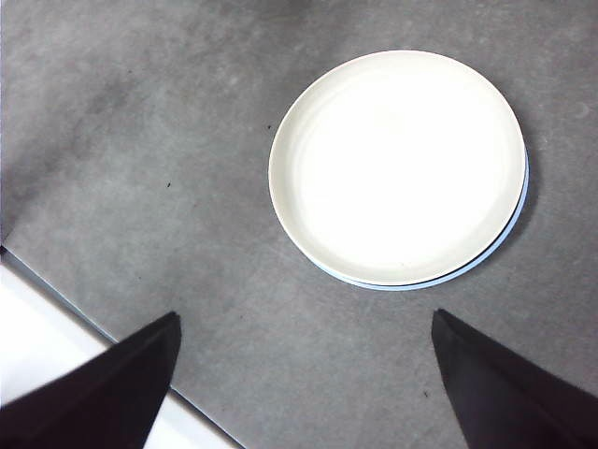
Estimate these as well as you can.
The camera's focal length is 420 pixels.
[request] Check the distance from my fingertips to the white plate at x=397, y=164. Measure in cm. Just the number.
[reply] 27.2
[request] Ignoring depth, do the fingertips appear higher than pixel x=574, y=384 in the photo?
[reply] yes
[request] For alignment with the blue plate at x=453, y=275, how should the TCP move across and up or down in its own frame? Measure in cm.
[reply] right by 10.9 and down by 7.8
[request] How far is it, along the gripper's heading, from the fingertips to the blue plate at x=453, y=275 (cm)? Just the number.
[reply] 17.4
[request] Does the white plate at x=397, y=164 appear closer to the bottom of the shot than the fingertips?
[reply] no
